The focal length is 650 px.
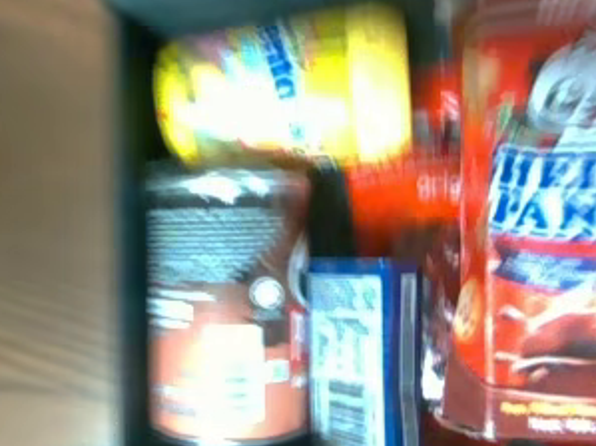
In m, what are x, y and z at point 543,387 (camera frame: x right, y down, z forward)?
(0.073, 0.051, 0.212)

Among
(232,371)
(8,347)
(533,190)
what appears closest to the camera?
(533,190)

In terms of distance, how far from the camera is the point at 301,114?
248 millimetres

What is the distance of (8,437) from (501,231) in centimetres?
26.7

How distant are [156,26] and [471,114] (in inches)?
4.78

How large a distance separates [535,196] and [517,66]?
0.131 feet

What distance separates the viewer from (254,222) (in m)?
0.238

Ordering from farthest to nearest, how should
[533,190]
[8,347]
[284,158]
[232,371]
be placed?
[8,347] > [284,158] > [232,371] > [533,190]

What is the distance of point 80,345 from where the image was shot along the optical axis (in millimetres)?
318

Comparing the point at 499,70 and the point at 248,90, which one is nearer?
the point at 499,70

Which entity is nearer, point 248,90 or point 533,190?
point 533,190

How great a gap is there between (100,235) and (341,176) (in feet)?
0.420

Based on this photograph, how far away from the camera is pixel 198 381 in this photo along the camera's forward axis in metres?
0.238

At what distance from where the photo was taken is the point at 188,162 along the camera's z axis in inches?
9.86

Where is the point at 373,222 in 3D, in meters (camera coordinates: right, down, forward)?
(0.029, 0.000, 0.268)

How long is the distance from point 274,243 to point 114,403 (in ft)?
0.461

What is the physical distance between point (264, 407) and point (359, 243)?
76 mm

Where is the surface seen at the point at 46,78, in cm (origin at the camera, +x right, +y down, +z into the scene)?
(-12.9, -7.5, 32.0)

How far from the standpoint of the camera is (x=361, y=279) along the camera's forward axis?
24.1cm

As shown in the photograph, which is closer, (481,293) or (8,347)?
(481,293)

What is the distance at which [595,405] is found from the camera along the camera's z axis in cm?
21.0

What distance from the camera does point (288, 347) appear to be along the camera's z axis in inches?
9.65

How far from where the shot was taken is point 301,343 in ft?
0.820
